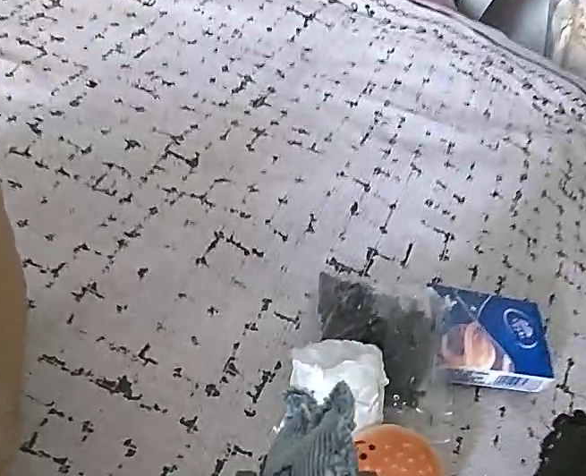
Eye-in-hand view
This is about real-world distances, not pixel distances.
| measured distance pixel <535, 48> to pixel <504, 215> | 69.3 centimeters. |
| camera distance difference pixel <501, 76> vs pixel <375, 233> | 19.8 centimeters. |
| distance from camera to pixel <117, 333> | 30.0 centimeters. |
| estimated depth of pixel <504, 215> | 44.0 centimeters. |
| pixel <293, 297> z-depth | 33.9 centimeters. |
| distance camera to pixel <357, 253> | 37.4 centimeters. |
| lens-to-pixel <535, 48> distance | 101.2 centimeters. |
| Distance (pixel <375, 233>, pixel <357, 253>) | 2.3 centimeters. |
